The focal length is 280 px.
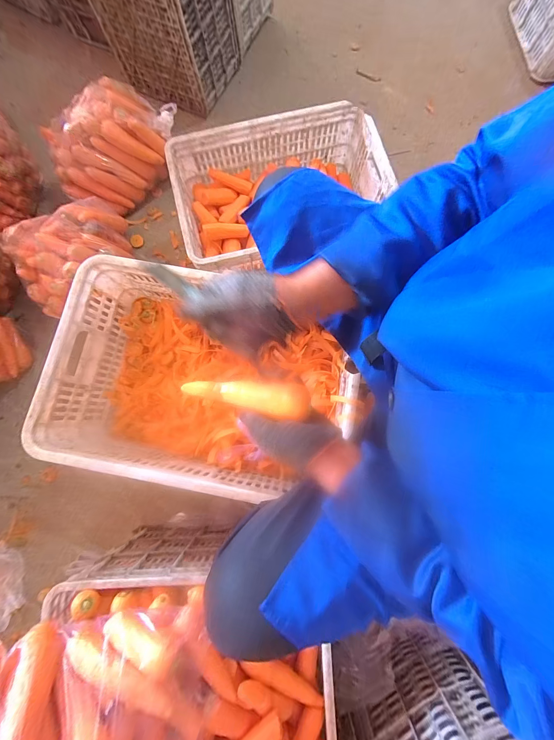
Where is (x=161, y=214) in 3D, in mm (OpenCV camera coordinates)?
(-408, -554, 996)

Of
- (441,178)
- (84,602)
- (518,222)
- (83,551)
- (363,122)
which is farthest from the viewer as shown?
(83,551)

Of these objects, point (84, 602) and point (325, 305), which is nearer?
point (325, 305)

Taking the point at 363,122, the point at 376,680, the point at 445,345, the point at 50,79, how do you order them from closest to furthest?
1. the point at 445,345
2. the point at 376,680
3. the point at 363,122
4. the point at 50,79

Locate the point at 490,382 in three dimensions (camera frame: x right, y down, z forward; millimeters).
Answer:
(136, 7, 178)

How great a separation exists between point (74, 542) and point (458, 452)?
1040 mm

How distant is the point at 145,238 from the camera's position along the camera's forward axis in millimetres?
970

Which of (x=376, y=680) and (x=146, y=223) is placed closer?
(x=376, y=680)

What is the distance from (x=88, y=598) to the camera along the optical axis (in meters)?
0.53

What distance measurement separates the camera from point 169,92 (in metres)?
1.01

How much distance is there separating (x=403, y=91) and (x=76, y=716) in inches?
70.45

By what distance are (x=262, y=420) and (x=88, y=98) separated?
1090mm

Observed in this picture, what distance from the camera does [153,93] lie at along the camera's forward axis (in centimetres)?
106.6

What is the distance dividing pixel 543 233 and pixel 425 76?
142.1cm

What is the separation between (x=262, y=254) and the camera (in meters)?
0.42

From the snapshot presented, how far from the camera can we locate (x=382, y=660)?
2.107 feet

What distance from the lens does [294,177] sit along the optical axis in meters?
0.38

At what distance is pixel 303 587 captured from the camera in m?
0.32

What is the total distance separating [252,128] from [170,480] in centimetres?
84.6

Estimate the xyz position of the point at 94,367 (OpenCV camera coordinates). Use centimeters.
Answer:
(-43.6, -0.7, 69.0)

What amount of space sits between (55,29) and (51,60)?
0.13 meters

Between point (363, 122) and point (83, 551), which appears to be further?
point (83, 551)

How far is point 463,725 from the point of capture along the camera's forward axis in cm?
50.1
